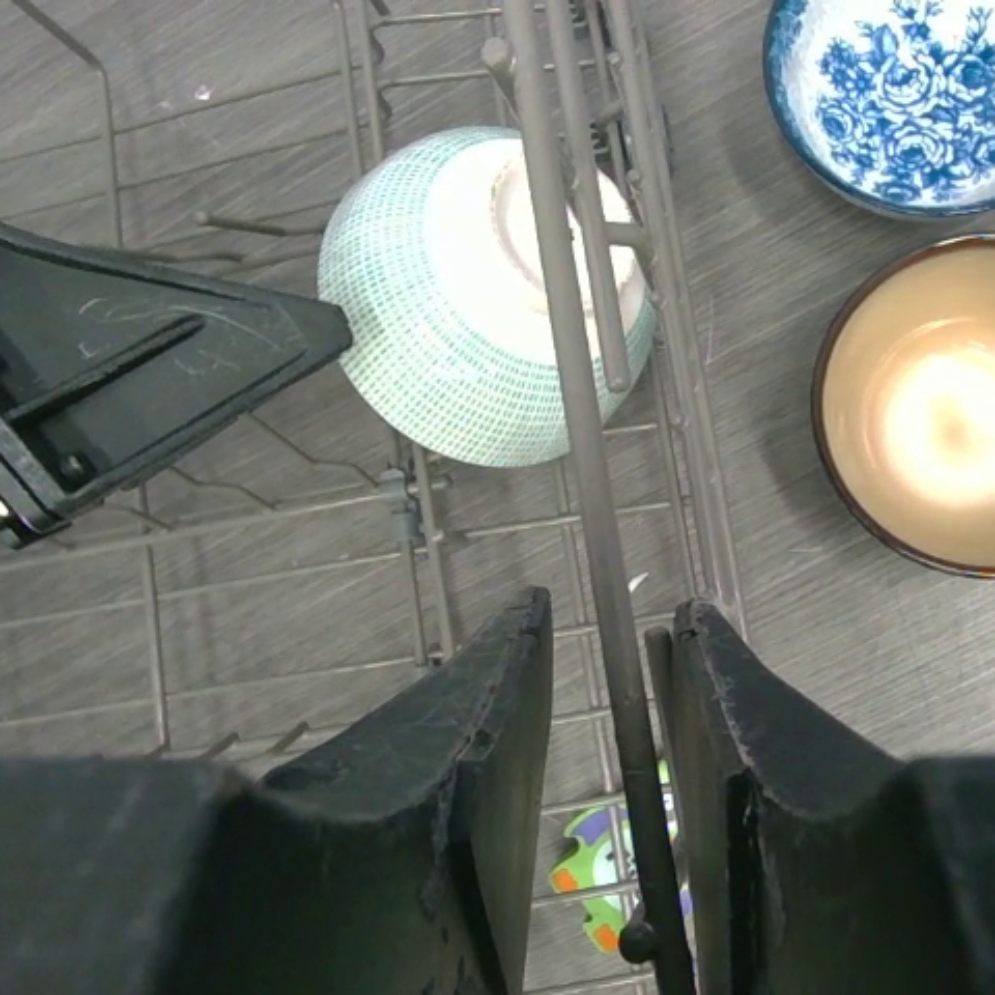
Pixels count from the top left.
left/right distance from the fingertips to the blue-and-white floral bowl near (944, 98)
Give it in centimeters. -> 12.6 cm right or so.
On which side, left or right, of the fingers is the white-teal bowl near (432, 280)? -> Looks like left.
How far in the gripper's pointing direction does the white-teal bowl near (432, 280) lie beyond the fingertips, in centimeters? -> Around 12.8 cm forward.
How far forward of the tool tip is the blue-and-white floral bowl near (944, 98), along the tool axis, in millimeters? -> Something like 259 mm.
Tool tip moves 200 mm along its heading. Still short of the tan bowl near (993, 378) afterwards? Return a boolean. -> False
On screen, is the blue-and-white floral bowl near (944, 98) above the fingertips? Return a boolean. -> True.
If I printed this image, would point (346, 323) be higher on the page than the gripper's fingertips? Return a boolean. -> True.
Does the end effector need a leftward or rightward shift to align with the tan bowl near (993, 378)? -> Right.
